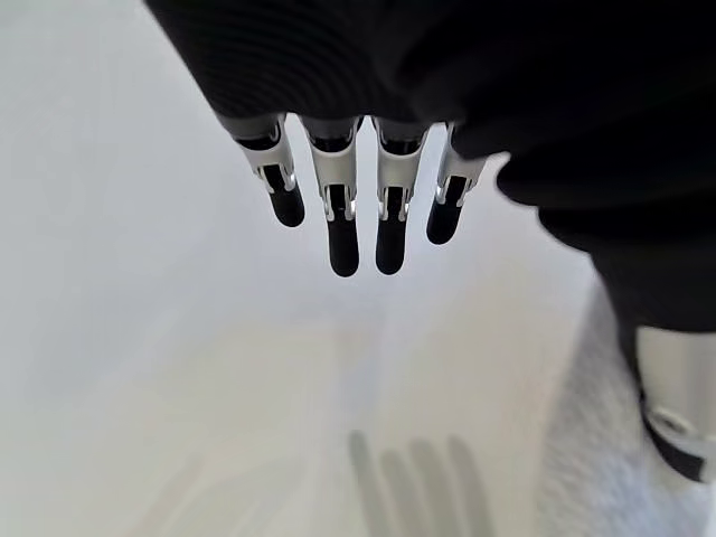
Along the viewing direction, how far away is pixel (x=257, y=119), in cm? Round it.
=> 9 centimetres
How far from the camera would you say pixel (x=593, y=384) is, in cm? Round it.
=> 15 centimetres
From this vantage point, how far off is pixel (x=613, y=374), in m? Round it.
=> 0.14 metres
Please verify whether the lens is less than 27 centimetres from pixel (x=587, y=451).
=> yes
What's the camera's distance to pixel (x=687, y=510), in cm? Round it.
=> 15 centimetres
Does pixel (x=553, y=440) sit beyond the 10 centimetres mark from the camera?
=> yes
